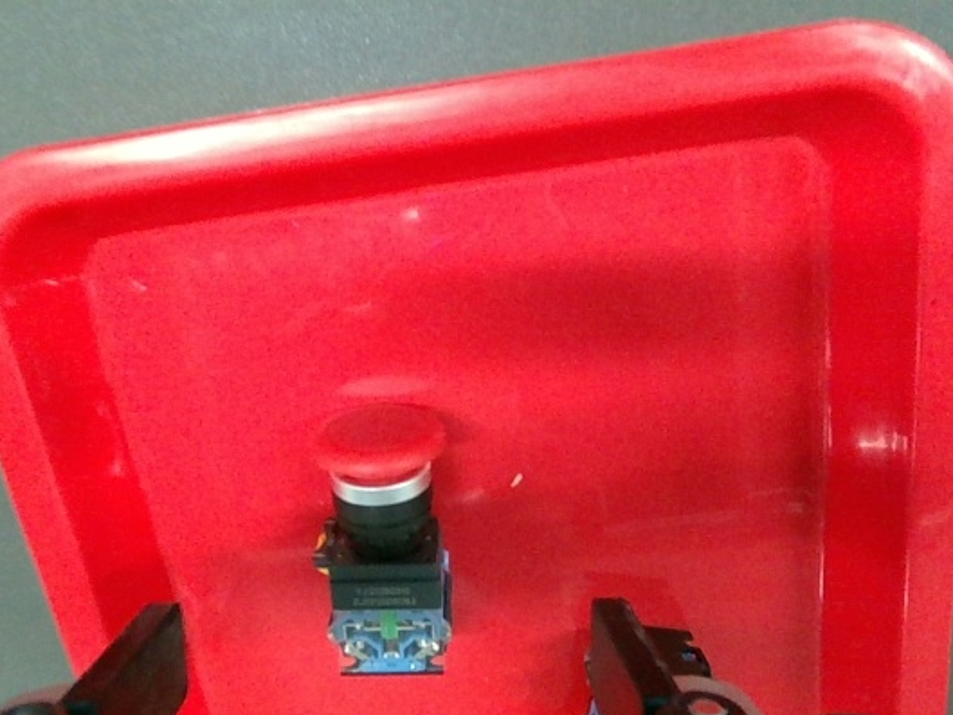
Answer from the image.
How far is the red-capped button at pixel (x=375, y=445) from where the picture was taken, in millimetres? 193 mm
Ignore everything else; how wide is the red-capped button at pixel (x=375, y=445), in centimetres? 3.6 cm
